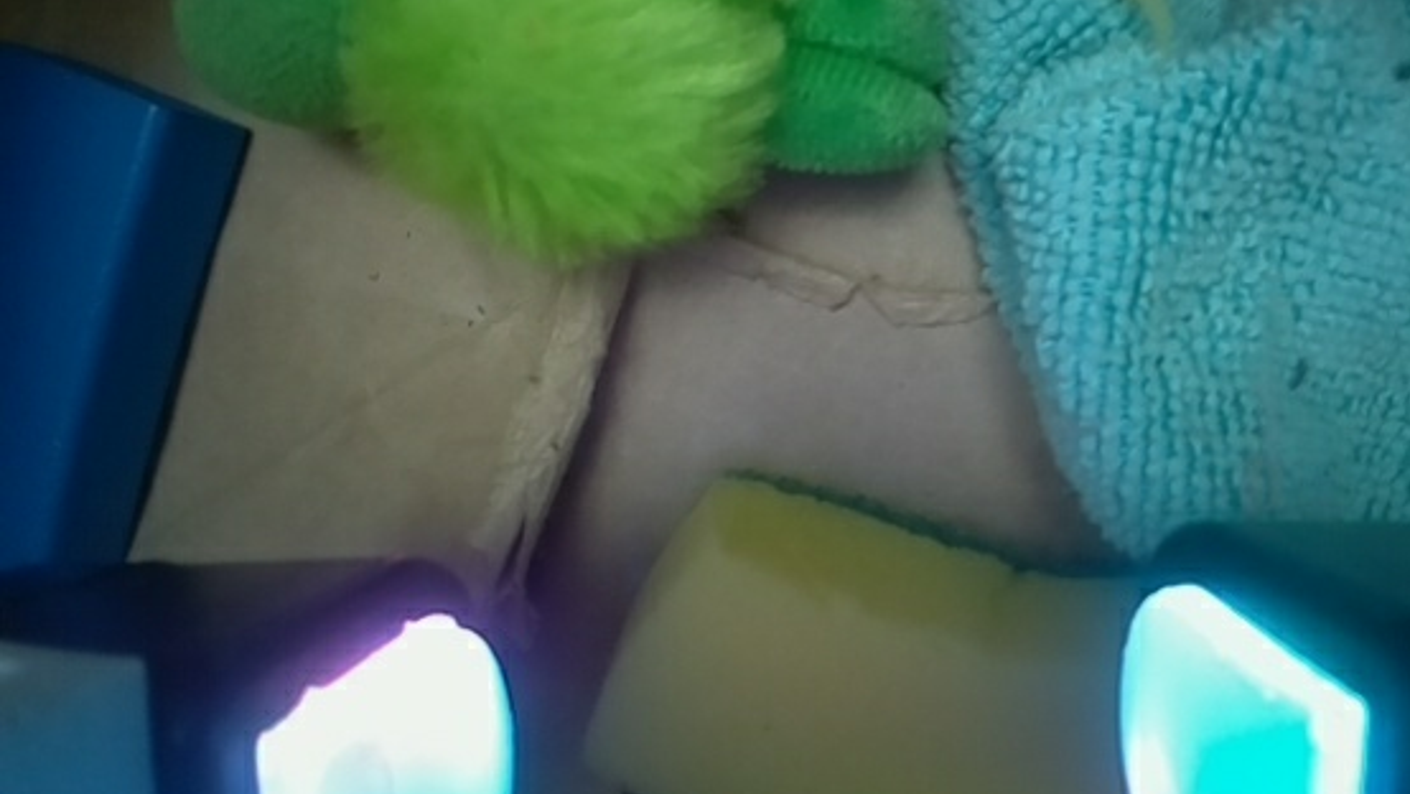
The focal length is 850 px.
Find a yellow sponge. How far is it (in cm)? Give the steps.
Location: (874, 703)
Edges: (621, 643), (1122, 781)
Apparent size = sqrt((1122 - 621)^2 + (781 - 643)^2) = 520 px
True size: about 5.1 cm
Distance = focal length * true size / apparent size = 850 * 5.1 / 520 = 8.3 cm
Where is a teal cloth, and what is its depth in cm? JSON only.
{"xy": [1304, 245], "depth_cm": 8.5}
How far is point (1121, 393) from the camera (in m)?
0.083
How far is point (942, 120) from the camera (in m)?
0.083
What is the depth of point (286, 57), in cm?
7.8
